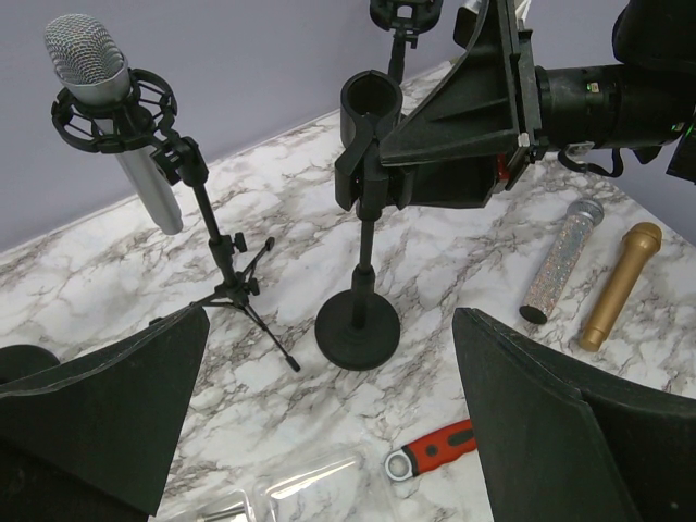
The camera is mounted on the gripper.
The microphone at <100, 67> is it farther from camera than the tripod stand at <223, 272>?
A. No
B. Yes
A
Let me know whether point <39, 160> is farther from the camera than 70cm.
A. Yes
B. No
B
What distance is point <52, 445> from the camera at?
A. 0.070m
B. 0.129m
A
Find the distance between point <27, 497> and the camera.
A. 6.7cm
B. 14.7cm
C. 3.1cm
A
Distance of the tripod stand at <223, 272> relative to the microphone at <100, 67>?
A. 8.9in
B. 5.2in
A
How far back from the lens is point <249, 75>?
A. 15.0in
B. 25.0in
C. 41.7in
B
